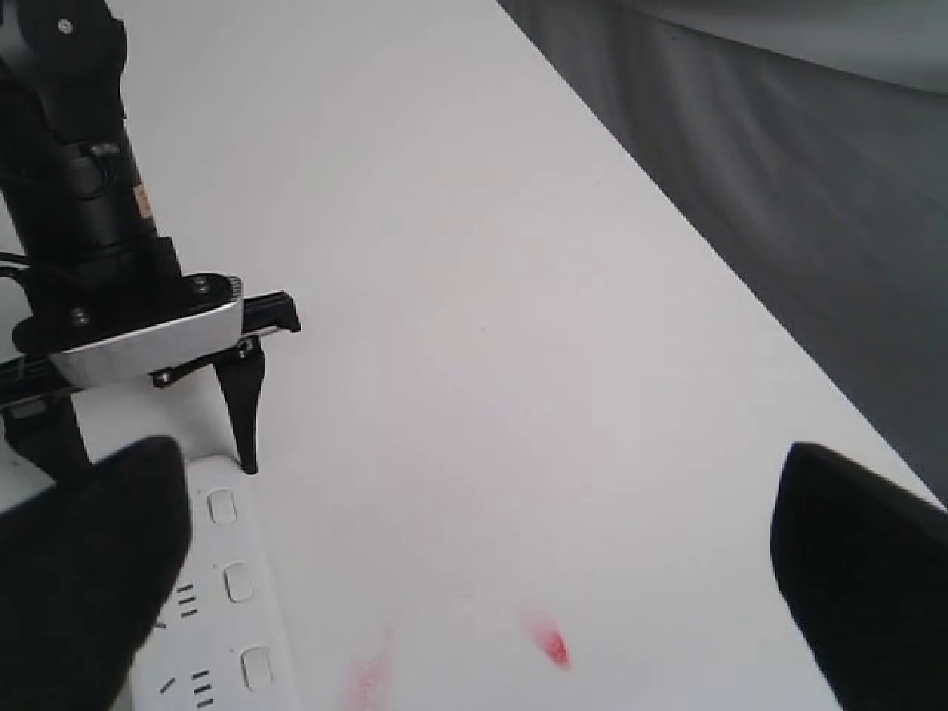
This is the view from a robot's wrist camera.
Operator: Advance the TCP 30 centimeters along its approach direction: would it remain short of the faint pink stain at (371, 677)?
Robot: no
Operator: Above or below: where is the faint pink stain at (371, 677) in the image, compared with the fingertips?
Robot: below
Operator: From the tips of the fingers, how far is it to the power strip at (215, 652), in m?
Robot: about 0.296 meters
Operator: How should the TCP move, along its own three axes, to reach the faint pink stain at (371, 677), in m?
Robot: 0.053 meters left; 0.234 meters down; 0.197 meters forward
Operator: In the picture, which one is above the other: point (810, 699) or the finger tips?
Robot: the finger tips
